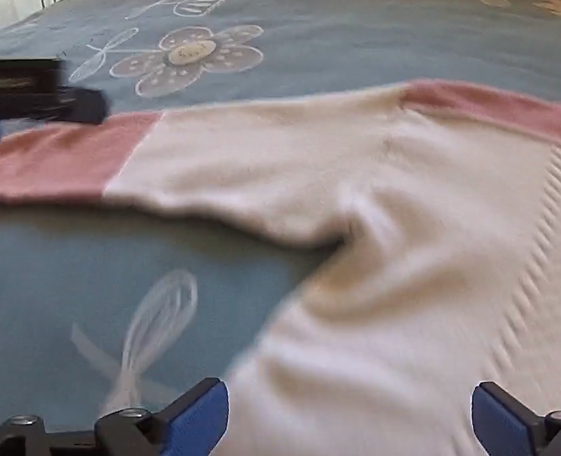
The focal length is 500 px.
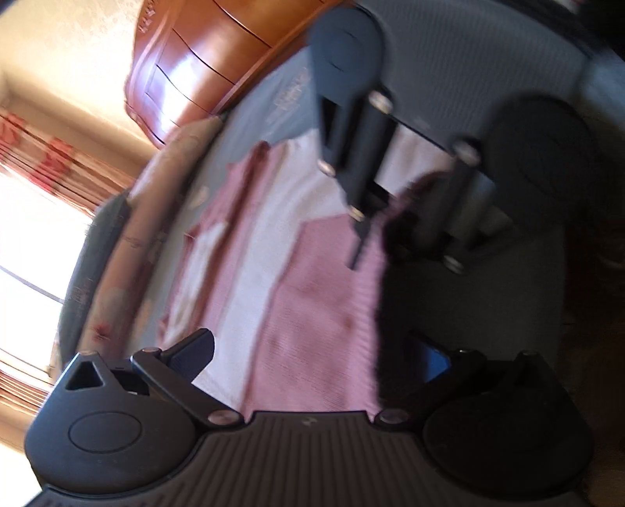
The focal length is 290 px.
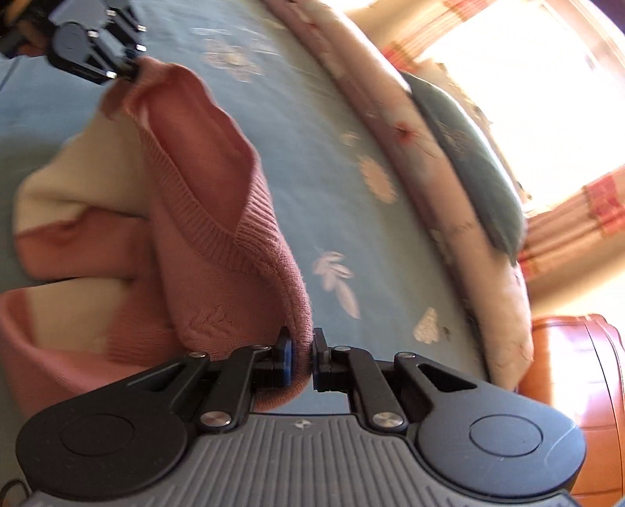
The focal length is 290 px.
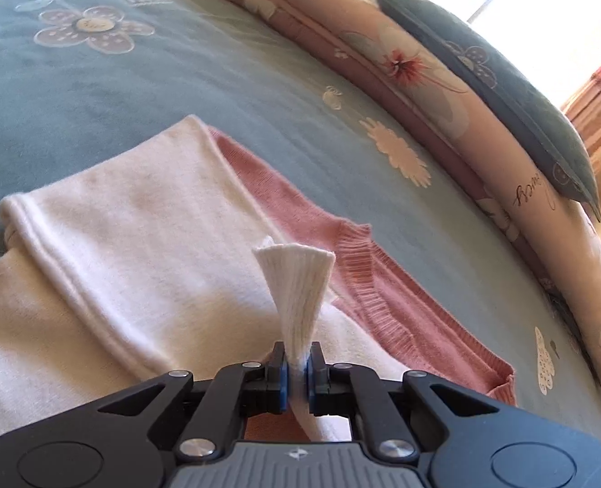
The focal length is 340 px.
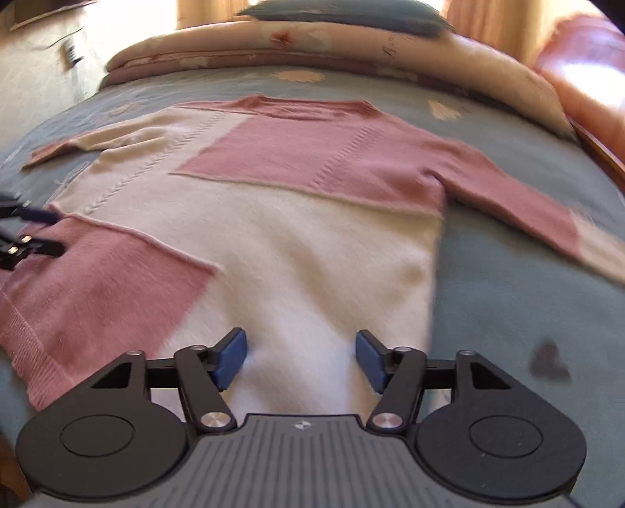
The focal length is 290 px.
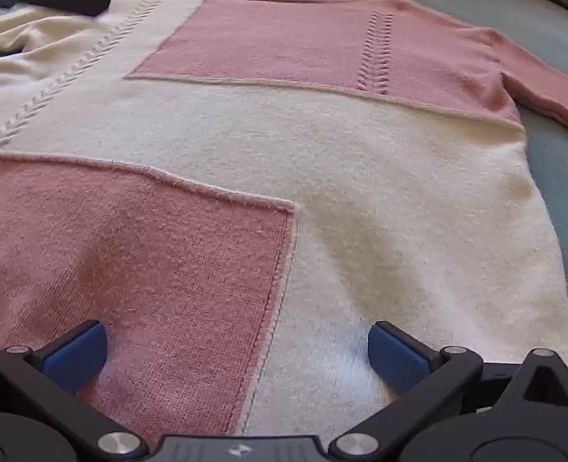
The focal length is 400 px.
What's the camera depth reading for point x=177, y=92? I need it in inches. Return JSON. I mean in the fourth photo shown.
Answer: {"estimate_in": 10.8}
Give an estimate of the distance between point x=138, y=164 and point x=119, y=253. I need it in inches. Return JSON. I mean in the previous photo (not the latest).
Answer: {"estimate_in": 7.1}
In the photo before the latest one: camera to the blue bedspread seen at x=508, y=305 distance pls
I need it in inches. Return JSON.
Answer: {"estimate_in": 6.8}
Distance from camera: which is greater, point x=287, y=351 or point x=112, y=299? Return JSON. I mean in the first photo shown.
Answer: {"estimate": "point x=112, y=299"}
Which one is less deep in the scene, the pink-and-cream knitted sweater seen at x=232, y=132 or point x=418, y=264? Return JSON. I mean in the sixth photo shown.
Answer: {"estimate": "point x=418, y=264"}
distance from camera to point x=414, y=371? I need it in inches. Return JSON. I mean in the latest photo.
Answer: {"estimate_in": 4.0}
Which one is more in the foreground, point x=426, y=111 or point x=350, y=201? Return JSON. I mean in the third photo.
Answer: {"estimate": "point x=350, y=201"}
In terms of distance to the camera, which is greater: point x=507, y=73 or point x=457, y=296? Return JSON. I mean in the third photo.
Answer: {"estimate": "point x=507, y=73"}
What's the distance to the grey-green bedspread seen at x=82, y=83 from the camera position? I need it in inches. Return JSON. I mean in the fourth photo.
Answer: {"estimate_in": 8.5}
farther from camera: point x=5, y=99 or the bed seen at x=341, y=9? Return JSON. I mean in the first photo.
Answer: {"estimate": "bed seen at x=341, y=9"}
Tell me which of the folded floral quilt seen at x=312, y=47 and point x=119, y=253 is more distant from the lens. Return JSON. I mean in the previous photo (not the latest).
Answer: {"estimate": "folded floral quilt seen at x=312, y=47"}
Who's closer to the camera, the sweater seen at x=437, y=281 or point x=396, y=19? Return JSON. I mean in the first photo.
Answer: {"estimate": "sweater seen at x=437, y=281"}
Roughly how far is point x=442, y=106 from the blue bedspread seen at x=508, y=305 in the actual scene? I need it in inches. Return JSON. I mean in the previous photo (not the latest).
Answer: {"estimate_in": 20.9}
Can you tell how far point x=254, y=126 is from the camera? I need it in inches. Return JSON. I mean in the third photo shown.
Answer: {"estimate_in": 18.4}
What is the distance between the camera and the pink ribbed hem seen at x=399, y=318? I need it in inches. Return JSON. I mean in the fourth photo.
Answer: {"estimate_in": 9.5}
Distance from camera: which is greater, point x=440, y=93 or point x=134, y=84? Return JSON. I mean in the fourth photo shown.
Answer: {"estimate": "point x=440, y=93"}
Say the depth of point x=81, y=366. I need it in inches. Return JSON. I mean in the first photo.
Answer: {"estimate_in": 8.7}
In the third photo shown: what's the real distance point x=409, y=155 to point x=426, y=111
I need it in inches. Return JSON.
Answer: {"estimate_in": 7.4}
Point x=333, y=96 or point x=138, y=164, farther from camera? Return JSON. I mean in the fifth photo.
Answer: {"estimate": "point x=333, y=96"}
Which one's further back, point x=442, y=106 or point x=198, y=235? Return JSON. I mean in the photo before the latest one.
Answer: {"estimate": "point x=442, y=106"}
